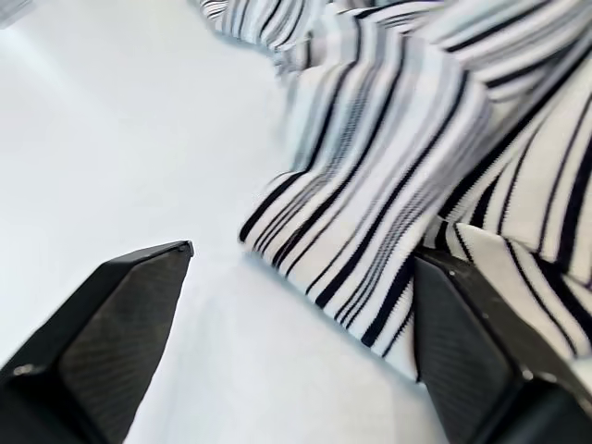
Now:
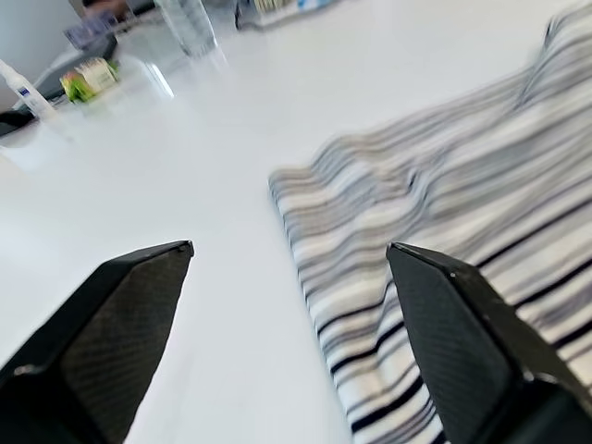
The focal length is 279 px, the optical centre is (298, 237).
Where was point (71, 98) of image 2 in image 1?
out of view
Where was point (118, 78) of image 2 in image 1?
out of view
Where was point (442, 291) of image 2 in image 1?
on the gripper
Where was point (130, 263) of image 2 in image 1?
on the gripper
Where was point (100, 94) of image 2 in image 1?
out of view
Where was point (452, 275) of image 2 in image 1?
on the gripper
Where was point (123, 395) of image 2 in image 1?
on the gripper
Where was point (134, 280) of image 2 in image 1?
on the gripper
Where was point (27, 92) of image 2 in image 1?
out of view
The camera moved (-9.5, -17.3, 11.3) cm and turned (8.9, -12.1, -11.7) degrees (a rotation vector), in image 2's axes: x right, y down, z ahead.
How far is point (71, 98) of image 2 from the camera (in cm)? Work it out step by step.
Match in image 1: out of view, so can't triangulate
Depth ≈ 52.8 cm
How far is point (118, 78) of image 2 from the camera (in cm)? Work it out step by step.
Match in image 1: out of view, so can't triangulate
Depth ≈ 58.1 cm
